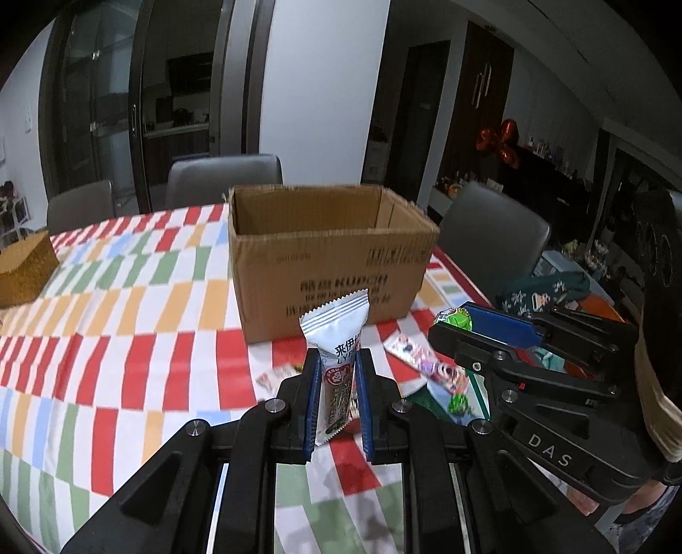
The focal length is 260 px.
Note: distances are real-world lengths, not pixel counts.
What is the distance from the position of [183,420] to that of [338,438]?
0.546ft

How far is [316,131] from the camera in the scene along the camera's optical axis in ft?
3.975

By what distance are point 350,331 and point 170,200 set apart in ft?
2.647

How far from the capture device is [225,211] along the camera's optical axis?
60.1 cm

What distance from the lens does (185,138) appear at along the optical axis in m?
2.437

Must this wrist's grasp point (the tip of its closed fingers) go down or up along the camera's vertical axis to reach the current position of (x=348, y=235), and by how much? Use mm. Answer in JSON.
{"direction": "up", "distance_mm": 87}

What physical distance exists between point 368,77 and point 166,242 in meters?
1.295

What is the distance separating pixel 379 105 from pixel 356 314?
384.3cm

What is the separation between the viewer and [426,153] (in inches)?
97.46

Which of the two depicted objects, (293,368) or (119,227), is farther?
(119,227)

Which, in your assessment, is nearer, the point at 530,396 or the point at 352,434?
the point at 530,396

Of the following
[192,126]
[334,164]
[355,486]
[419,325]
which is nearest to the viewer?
[355,486]

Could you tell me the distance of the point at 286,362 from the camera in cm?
30.0

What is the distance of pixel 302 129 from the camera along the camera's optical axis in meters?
1.185

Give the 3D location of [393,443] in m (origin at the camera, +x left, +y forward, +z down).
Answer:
(-0.016, 0.066, 0.045)

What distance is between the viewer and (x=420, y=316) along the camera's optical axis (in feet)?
1.286

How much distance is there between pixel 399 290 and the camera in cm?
32.7

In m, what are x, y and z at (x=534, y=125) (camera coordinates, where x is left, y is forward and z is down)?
(-2.356, 1.991, -1.976)

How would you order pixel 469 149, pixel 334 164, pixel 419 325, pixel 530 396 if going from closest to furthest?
pixel 530 396 → pixel 419 325 → pixel 334 164 → pixel 469 149

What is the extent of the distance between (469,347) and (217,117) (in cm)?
170.8

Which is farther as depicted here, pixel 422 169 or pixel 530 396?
pixel 422 169

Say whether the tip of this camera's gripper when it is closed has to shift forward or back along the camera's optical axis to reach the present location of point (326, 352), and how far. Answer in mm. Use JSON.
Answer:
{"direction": "back", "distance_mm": 20}

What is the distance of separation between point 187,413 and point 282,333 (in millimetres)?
151

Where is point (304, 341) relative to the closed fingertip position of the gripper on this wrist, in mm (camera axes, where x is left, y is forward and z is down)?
(41, 196, 31)

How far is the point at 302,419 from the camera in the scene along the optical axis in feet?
0.241

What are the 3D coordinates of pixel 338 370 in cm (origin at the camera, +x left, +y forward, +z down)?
(0.0, 11.4, 3.7)

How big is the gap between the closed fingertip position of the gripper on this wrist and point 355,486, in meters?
0.166
